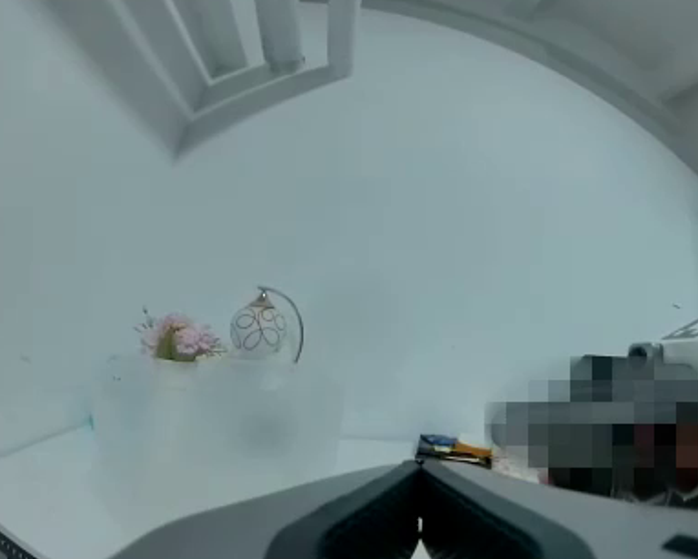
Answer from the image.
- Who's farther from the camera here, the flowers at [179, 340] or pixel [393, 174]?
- Pixel [393, 174].
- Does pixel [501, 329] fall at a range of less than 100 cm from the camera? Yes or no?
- Yes.
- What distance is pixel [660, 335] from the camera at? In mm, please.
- 782 mm.
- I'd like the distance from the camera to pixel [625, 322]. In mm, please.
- 796 mm.
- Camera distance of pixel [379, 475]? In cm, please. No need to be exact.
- 8 cm.
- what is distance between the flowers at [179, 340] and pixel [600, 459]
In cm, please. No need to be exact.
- 52 cm.
